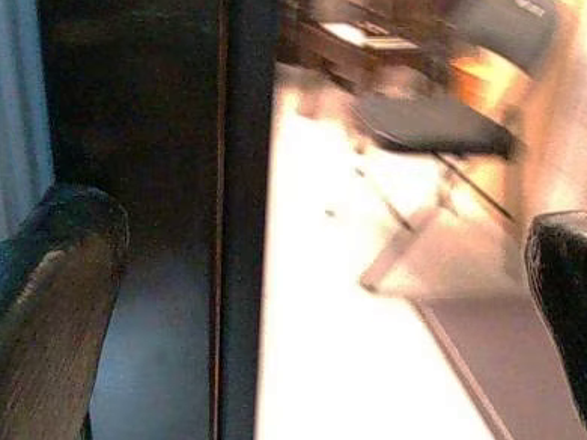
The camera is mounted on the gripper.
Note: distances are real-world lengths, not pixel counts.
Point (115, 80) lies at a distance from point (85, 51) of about 0.006 meters.
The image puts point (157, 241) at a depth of 0.108 meters.
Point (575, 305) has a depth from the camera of 0.089 meters.
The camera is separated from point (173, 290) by 0.116 meters.
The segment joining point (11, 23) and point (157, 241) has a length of 0.043 meters.
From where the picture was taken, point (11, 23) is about 0.084 meters away.
